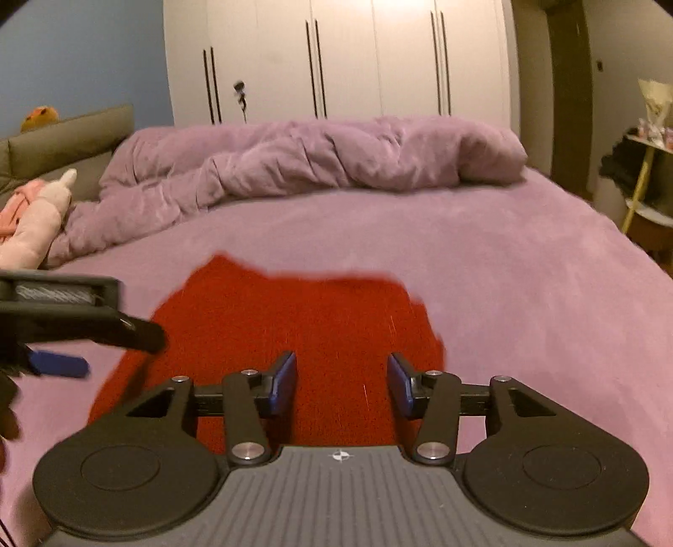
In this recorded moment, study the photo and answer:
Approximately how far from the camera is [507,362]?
24.3cm

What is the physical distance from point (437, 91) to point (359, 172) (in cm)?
138.1

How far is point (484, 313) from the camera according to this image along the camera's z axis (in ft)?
1.006

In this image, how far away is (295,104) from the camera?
72.06 inches

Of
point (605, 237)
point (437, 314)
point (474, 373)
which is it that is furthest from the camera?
point (605, 237)

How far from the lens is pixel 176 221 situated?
2.498ft

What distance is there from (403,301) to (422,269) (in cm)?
17.8

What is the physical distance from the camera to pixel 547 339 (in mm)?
254

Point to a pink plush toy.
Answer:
(33, 222)

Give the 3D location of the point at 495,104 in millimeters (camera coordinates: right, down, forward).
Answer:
(972, -1138, 1555)

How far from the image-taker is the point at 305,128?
2.615ft

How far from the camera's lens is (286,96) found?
71.21 inches

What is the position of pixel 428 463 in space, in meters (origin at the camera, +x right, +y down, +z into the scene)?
(0.018, 0.036, 0.054)

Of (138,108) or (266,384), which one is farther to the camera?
(138,108)

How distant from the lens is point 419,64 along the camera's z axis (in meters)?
1.543

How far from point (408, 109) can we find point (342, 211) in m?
1.498

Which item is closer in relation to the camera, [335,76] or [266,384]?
[266,384]

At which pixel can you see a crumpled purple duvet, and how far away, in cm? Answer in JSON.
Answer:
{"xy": [316, 160], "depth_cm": 77.1}

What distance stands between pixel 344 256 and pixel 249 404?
1.281 ft
